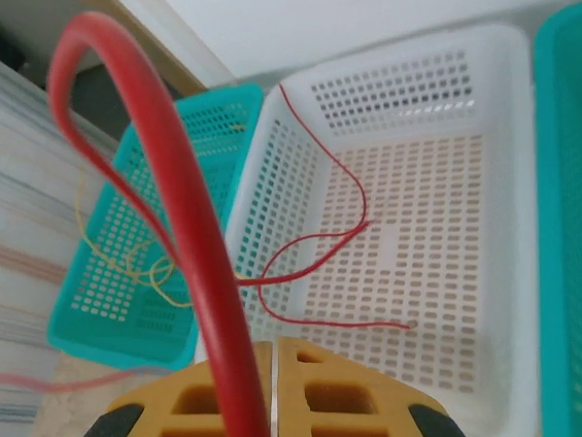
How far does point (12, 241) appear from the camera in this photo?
2.106 feet

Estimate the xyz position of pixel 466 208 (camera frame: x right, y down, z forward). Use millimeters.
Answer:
(171, -10, 402)

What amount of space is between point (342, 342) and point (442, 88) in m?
0.276

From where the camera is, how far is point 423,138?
1.508 feet

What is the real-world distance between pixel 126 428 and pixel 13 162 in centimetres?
73.4

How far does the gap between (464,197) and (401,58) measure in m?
0.151

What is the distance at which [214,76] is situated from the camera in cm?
63.2

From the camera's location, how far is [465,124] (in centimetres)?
43.6

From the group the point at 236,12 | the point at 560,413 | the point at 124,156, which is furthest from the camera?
the point at 124,156

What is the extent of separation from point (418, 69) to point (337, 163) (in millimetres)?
131

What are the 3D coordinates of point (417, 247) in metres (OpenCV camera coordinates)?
(0.126, 0.029, 0.411)

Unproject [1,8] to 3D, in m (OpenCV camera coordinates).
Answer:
(-1.989, -1.442, 2.656)

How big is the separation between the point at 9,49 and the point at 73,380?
11.259 feet

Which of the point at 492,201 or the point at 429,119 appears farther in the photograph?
the point at 429,119

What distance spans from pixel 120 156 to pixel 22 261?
0.845 feet

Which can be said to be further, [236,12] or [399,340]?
[236,12]

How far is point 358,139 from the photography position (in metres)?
0.502

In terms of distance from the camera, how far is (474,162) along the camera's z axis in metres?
0.419

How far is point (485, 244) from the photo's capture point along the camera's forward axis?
0.378 metres

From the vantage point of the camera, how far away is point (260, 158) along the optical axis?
1.457ft

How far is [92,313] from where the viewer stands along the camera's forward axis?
21.30 inches

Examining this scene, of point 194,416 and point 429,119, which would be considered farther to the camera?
point 429,119

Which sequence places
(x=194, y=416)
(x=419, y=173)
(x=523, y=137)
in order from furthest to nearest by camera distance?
(x=419, y=173)
(x=523, y=137)
(x=194, y=416)
